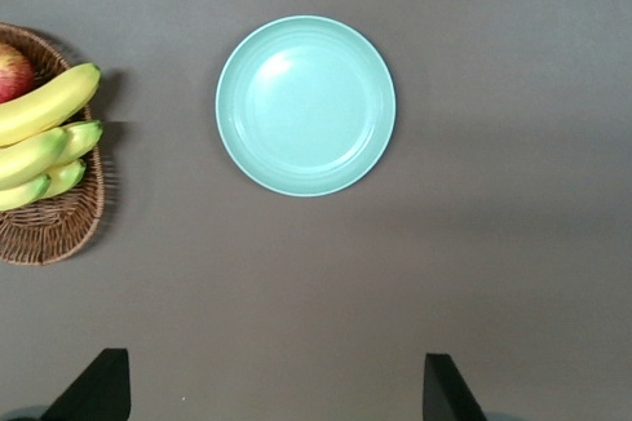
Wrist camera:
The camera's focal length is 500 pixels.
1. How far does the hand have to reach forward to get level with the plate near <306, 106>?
16.6in
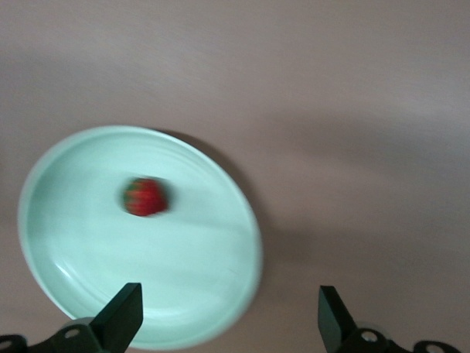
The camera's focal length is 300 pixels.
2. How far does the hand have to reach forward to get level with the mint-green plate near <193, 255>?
3.9in
